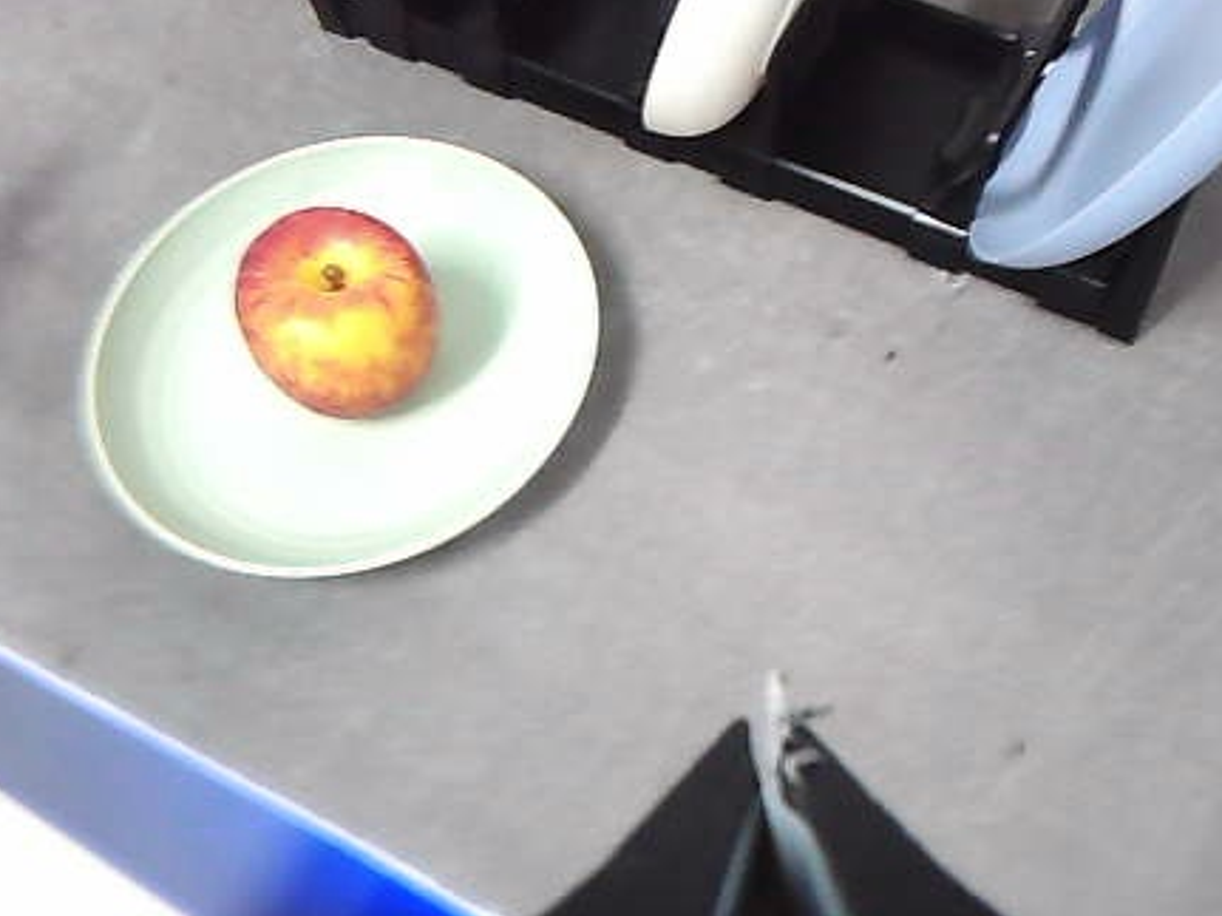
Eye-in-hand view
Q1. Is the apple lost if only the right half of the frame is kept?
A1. yes

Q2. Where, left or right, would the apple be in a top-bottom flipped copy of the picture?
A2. left

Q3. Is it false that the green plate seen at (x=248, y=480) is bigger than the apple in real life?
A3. no

